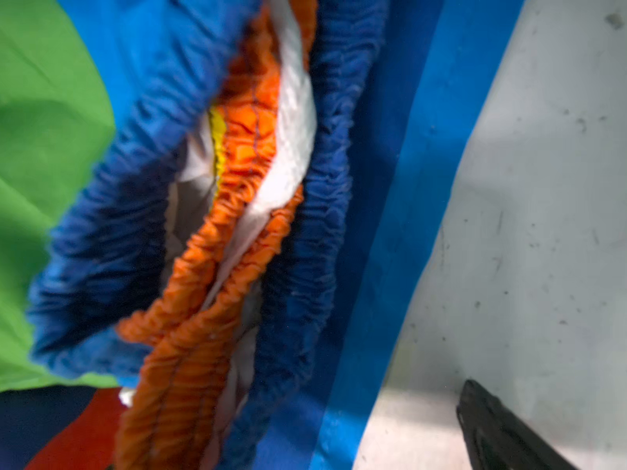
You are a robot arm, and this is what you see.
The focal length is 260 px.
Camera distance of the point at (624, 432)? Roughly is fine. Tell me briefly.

About 8 cm.

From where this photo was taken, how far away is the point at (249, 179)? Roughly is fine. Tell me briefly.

I'd estimate 7 cm.

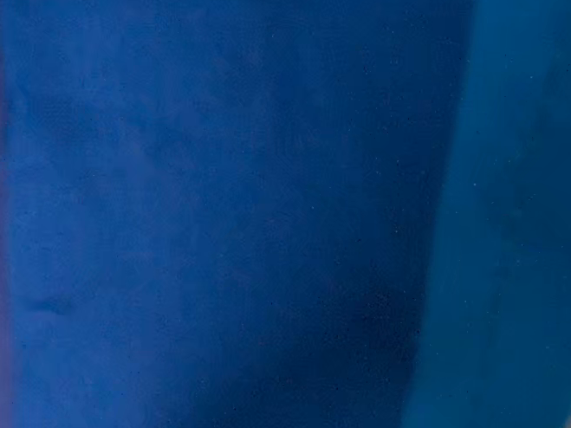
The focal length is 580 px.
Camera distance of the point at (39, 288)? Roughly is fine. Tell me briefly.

About 10 cm.

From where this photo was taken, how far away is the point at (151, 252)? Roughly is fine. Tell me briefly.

I'd estimate 9 cm.

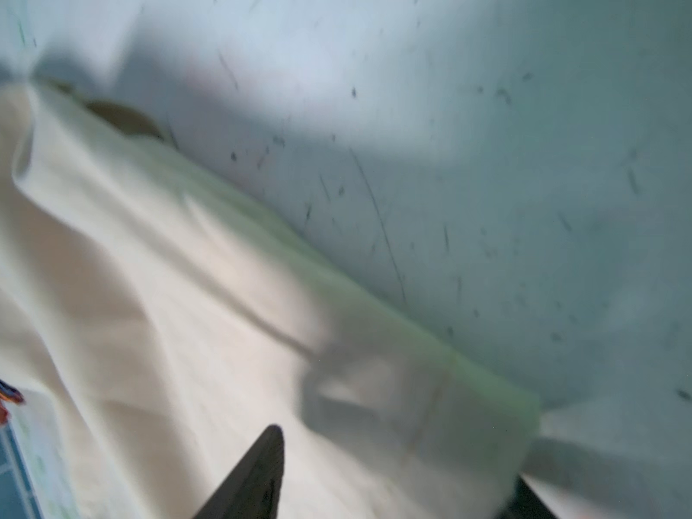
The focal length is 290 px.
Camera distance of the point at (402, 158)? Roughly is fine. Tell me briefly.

About 9 cm.

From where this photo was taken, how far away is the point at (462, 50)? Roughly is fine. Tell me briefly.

I'd estimate 8 cm.

